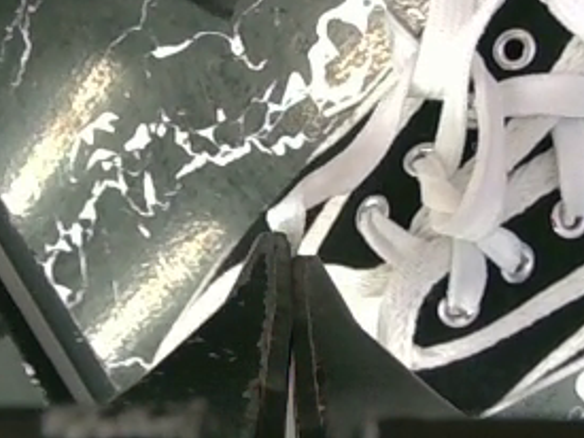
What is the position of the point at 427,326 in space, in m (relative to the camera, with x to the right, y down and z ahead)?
(0.027, 0.021, 0.168)

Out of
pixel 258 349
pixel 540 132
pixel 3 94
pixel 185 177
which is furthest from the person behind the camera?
pixel 3 94

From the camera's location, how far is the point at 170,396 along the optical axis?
0.273 ft

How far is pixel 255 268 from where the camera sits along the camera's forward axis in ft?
0.42

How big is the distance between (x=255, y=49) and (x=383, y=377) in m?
0.20

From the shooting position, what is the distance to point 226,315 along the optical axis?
0.11 m

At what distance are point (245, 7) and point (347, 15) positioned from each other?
4.0 cm

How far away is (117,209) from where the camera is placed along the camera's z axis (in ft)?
1.08

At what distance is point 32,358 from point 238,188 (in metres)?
0.15

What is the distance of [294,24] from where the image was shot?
0.27 m

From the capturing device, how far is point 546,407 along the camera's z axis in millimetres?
244

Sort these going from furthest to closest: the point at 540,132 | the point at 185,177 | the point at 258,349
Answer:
1. the point at 185,177
2. the point at 540,132
3. the point at 258,349

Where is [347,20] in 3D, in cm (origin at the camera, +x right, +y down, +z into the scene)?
(1.7, -6.2, 25.4)

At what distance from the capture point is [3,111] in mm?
360

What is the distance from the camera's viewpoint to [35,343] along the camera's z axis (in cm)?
38.7

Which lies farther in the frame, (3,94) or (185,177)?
(3,94)

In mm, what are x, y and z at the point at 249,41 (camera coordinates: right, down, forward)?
(-14, -60, 277)

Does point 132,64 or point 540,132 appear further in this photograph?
point 132,64

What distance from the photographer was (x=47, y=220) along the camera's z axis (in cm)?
35.8

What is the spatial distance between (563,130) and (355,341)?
88 mm

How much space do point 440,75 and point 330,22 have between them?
0.10 meters
